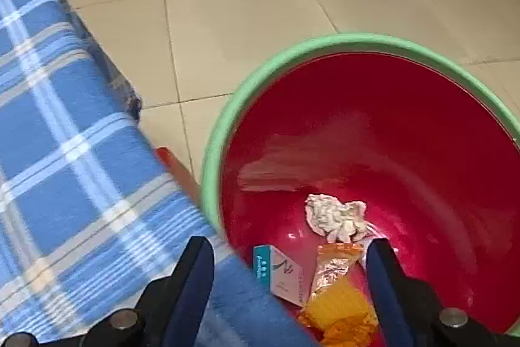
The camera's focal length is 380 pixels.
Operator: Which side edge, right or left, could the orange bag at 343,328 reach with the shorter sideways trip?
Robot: right
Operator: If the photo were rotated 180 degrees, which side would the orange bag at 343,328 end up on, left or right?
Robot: left
